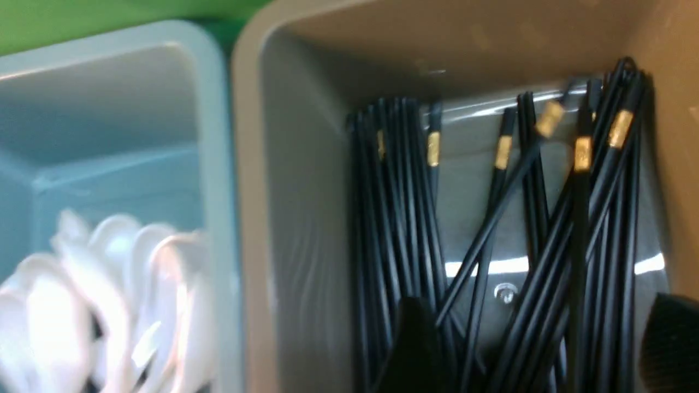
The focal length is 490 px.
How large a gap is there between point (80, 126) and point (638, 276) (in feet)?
1.149

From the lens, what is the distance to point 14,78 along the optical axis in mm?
272

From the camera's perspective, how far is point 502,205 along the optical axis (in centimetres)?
28.6

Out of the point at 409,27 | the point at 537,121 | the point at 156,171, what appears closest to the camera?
the point at 409,27

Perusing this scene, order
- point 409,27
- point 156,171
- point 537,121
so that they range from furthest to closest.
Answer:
point 156,171, point 537,121, point 409,27

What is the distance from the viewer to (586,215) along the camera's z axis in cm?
26.7

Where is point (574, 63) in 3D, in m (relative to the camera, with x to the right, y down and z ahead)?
(0.125, -0.083, 0.290)

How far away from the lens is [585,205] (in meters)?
0.267

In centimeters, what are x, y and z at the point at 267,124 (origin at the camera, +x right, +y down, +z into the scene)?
(-4.4, -3.9, 23.9)

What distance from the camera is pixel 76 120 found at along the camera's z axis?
0.319 metres

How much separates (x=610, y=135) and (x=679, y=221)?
0.057 meters

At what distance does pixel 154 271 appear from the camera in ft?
0.901

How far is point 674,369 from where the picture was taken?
10.0 centimetres

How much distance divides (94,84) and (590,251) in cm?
29.2

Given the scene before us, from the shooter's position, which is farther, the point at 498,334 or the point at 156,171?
the point at 156,171

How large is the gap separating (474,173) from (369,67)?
0.295 feet

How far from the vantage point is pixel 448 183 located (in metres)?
0.305

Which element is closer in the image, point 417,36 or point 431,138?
point 417,36

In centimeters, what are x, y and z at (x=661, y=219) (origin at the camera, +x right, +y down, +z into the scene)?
(16.4, 0.7, 27.1)

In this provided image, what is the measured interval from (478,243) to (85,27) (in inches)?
9.61

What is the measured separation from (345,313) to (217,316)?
0.088m

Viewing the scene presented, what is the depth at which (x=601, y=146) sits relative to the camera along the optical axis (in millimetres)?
275
